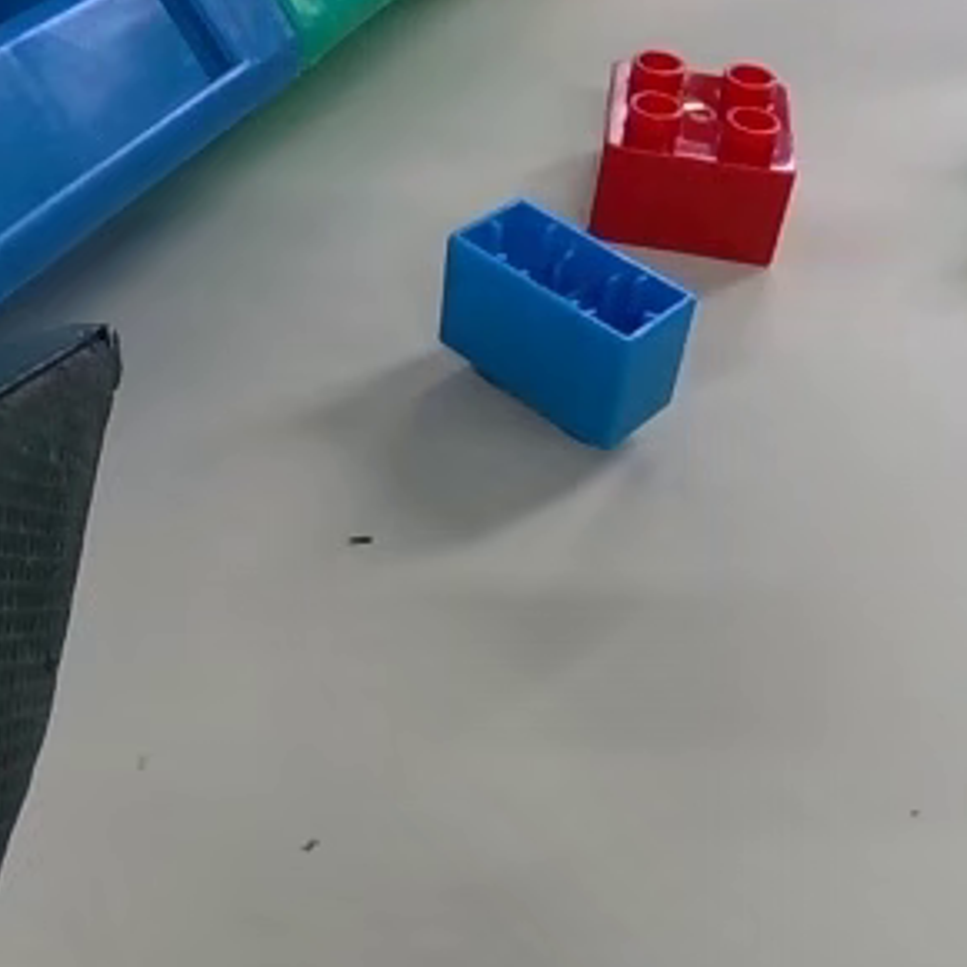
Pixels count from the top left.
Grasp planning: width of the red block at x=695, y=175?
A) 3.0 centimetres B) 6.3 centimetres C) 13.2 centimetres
A) 3.0 centimetres
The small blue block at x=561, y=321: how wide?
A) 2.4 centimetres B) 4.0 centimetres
A) 2.4 centimetres
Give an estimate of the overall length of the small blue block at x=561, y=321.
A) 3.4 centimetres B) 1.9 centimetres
A) 3.4 centimetres
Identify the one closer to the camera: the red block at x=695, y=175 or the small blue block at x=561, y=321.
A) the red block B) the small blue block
B) the small blue block
